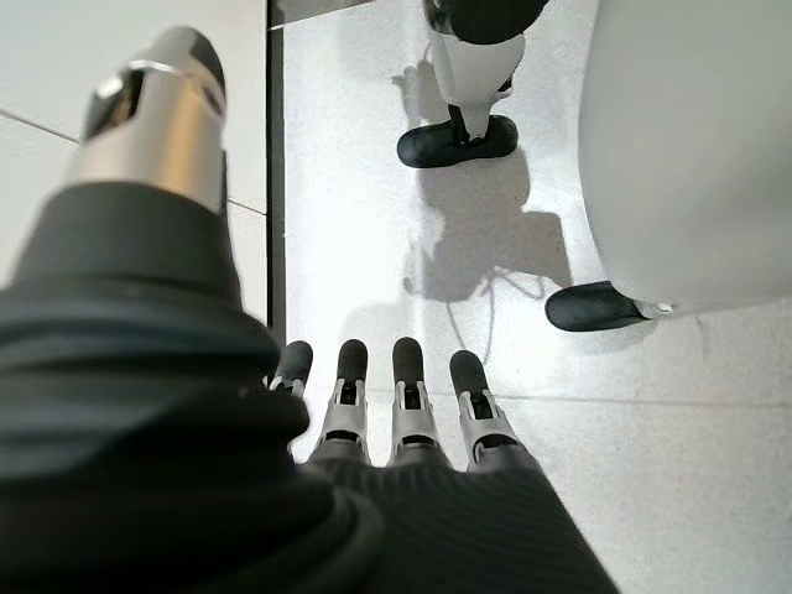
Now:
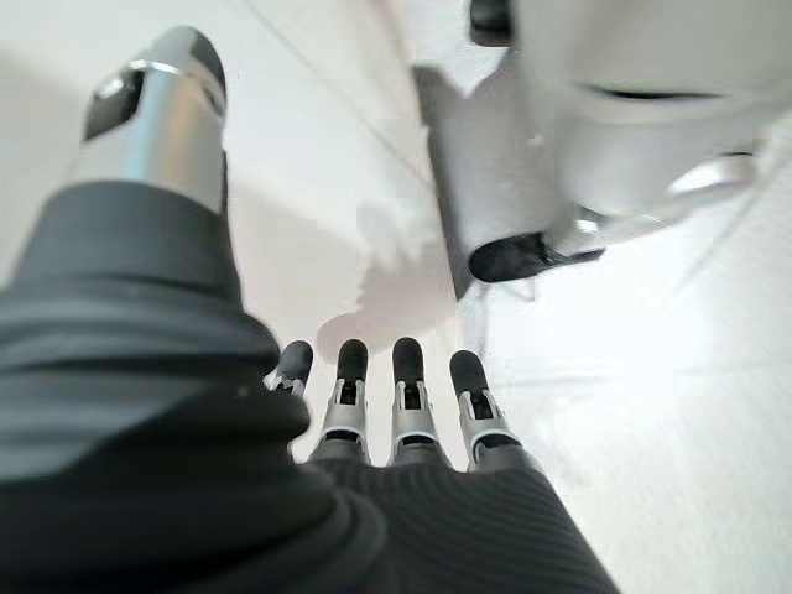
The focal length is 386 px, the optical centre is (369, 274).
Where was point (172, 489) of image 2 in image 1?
on the gripper
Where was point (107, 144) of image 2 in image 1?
on the gripper
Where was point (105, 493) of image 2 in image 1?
on the gripper
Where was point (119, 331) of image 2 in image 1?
on the gripper
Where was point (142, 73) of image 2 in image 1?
on the gripper
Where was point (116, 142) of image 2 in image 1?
on the gripper
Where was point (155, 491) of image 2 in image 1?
on the gripper
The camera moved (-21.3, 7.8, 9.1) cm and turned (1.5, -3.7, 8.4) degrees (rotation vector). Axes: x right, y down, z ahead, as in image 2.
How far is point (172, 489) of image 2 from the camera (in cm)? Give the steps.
In image 1: it moves with the camera, so can't triangulate
Depth ≈ 4.8 cm
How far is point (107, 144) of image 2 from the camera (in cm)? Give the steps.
In image 1: it moves with the camera, so can't triangulate
Depth ≈ 6.2 cm
